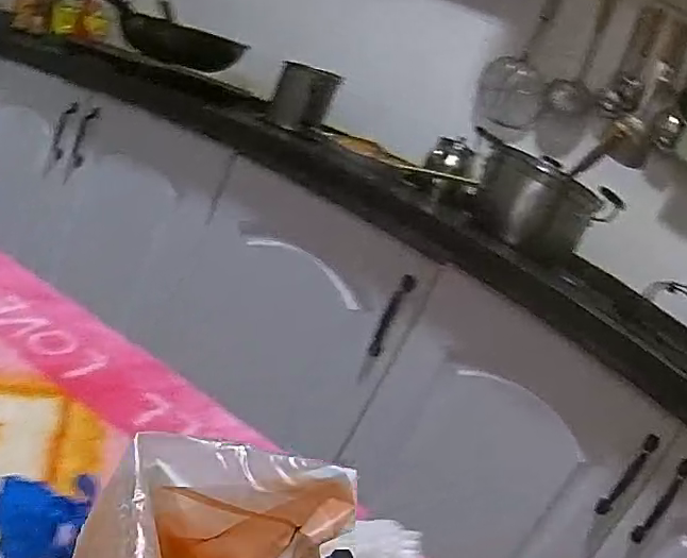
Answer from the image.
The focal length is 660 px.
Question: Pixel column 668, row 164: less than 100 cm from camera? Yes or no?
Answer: No

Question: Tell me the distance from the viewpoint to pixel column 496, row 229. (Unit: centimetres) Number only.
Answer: 117.0

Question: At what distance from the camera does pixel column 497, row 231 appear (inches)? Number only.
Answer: 46.1

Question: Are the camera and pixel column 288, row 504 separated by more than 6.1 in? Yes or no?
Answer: No

